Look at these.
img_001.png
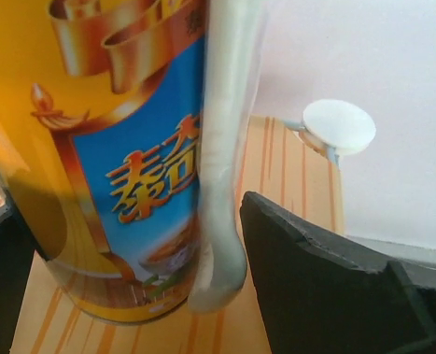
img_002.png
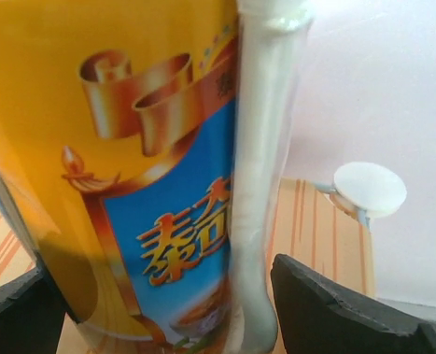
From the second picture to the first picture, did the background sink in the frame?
no
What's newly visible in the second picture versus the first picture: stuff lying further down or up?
up
